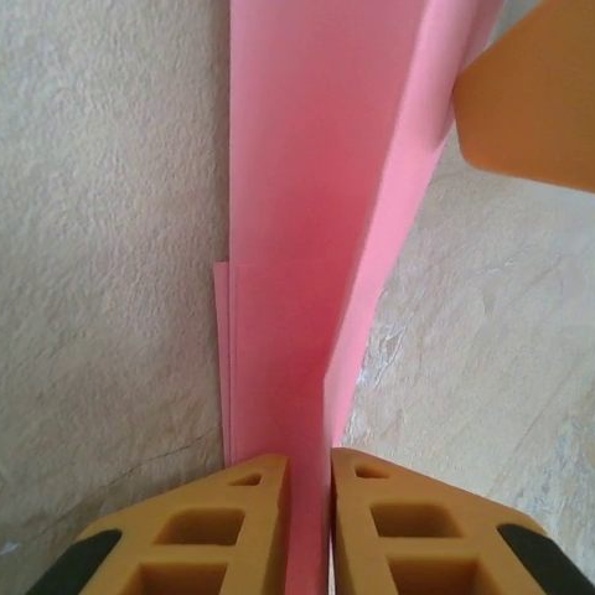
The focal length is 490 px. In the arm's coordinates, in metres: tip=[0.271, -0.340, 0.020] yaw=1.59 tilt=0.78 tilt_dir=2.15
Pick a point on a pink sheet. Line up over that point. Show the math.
Pink sheet: pixel (342, 83)
Where the gripper would land: (304, 470)
Error right in the image ≈ 0.003 m
Error up in the image ≈ 0.072 m
Image right, in the arm's axes = (cos(yaw), sin(yaw)) = (cos(1.59), sin(1.59)) = (-0.019, 1.000)
Image up, in the arm's axes = (-sin(yaw), cos(yaw)) = (-1.000, -0.019)
Move = error right · image right + error up · image up = 0.003 · (-0.019, 1.000) + 0.072 · (-1.000, -0.019) = (-0.072, 0.002) m
Goal = tip + move = (0.271, -0.340) + (-0.072, 0.002) = (0.199, -0.338) m
Length of the move = √((-0.072)² + 0.002²) = 0.072 m
Lined up before the move (within 0.02 m)? 0.072 ≥ 0.02, so no
